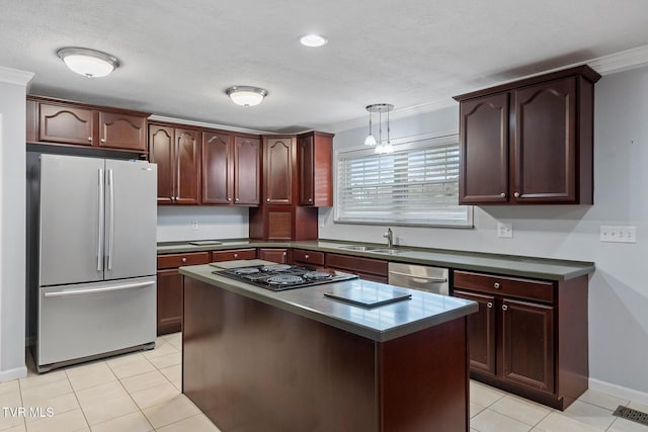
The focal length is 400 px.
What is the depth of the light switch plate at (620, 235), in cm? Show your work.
Edges: (599, 233), (636, 235)
Actual span ≈ 25.1 cm
Apparent span = √((636 - 599)² + (235 - 233)²) = 37 px
Distance = focal length × actual span / apparent span = 400 × 25.1 / 37 = 271.4 cm
